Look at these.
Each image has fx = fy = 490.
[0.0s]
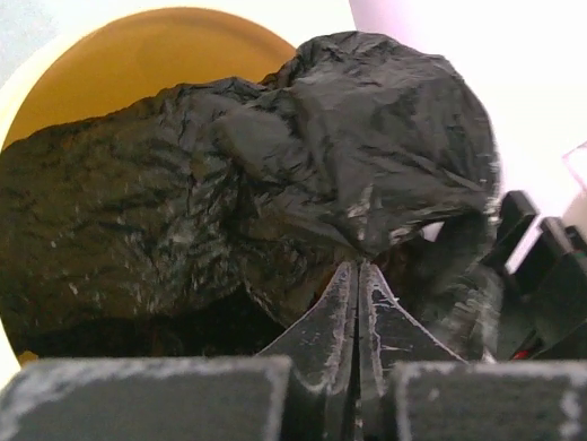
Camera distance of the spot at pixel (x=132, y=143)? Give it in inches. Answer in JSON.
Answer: {"value_in": 8.6}
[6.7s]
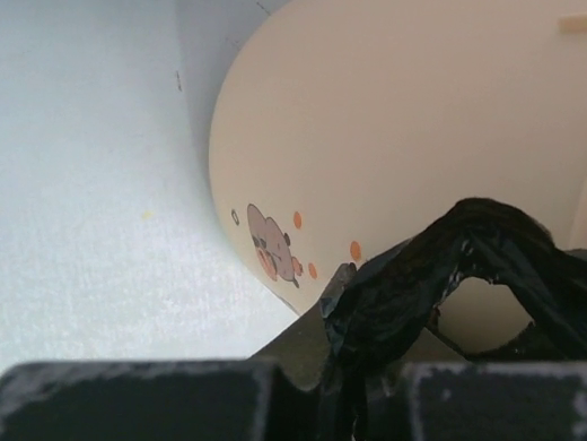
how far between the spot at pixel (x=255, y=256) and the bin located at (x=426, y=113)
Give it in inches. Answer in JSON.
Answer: {"value_in": 5.3}
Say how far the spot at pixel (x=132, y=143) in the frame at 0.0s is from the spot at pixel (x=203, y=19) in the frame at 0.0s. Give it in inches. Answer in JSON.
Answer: {"value_in": 3.3}
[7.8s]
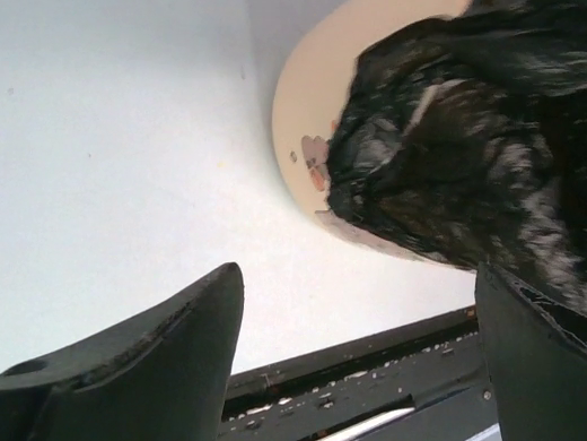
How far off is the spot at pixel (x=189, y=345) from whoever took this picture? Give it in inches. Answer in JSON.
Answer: {"value_in": 4.2}
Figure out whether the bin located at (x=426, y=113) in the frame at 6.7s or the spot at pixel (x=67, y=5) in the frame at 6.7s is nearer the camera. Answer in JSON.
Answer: {"value": "bin located at (x=426, y=113) in the frame at 6.7s"}
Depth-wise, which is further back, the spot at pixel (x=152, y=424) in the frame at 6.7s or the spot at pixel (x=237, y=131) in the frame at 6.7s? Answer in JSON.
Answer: {"value": "spot at pixel (x=237, y=131) in the frame at 6.7s"}
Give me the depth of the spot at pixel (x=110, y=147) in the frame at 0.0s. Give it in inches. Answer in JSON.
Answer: {"value_in": 8.8}
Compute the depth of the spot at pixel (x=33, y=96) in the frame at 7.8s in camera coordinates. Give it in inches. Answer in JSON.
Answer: {"value_in": 12.8}
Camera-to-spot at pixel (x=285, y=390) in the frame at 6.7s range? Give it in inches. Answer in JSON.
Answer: {"value_in": 1.5}
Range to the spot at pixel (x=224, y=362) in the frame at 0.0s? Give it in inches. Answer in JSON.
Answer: {"value_in": 1.4}
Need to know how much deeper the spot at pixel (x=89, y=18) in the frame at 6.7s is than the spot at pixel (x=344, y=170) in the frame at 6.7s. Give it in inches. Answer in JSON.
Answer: {"value_in": 3.4}
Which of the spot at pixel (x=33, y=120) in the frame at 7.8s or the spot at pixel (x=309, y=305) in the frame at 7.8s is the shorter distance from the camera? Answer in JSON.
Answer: {"value": "spot at pixel (x=33, y=120) in the frame at 7.8s"}
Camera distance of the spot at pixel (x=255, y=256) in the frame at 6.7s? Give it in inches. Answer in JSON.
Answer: {"value_in": 9.5}
